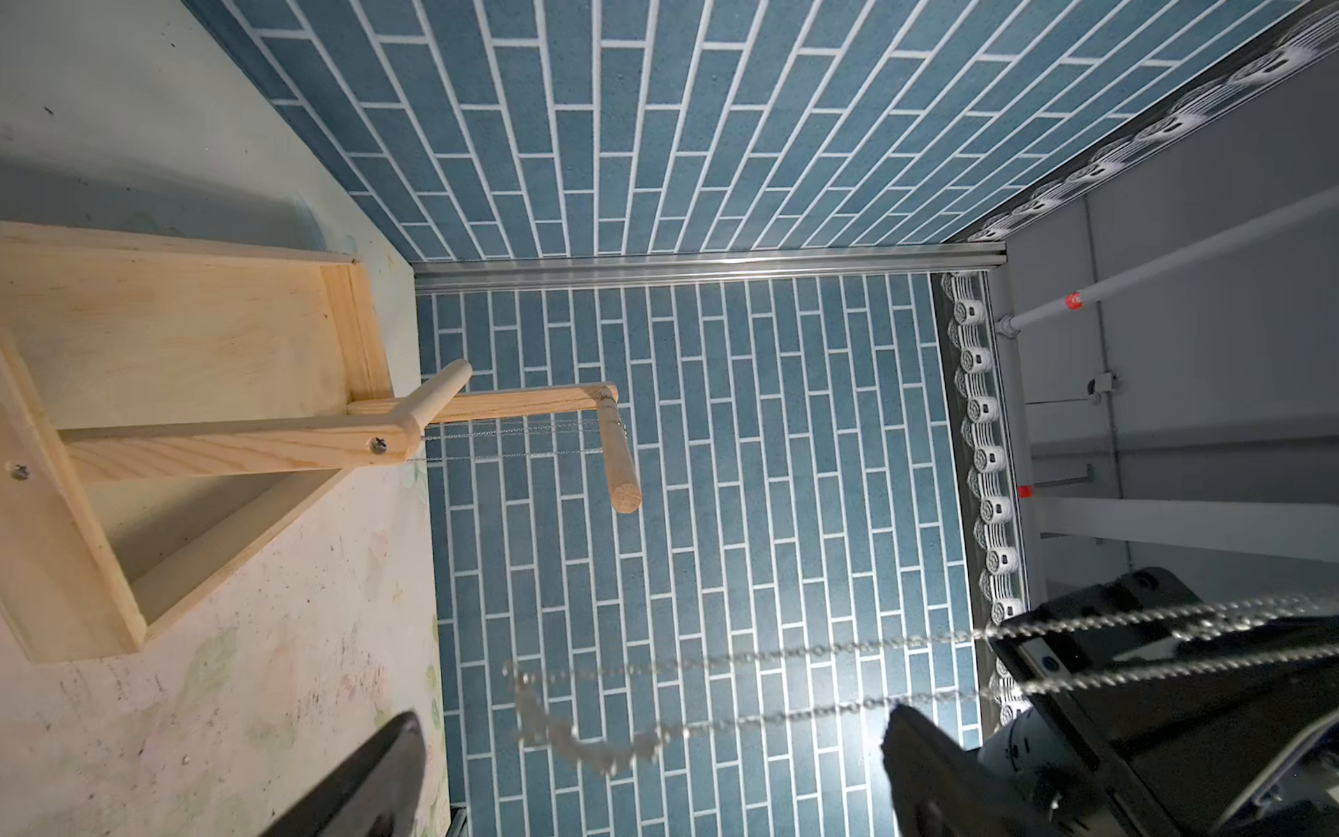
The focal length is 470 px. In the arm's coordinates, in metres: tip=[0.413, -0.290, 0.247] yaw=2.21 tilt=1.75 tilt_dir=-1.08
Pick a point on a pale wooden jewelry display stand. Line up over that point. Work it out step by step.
Pale wooden jewelry display stand: pixel (180, 347)
Going straight down, the gripper lands: left of the image
Error right in the image ≈ -0.237 m (measured in the arm's xy plane; from this camera angle, the point appears right of the landing spot)
Error up in the image ≈ 0.008 m
Image right, in the arm's axes = (cos(yaw), sin(yaw)) = (cos(2.21), sin(2.21)) = (-0.597, 0.803)
Image up, in the arm's axes = (-sin(yaw), cos(yaw)) = (-0.803, -0.597)
Move = error right × image right + error up × image up = -0.237 × (-0.597, 0.803) + 0.008 × (-0.803, -0.597) = (0.135, -0.195) m
New position = tip + move = (0.413, -0.290) + (0.135, -0.195) = (0.548, -0.485) m
Length of the move = √(0.135² + (-0.195)²) = 0.237 m
Lined up before the move (within 0.02 m)? 0.237 ≥ 0.02, so no
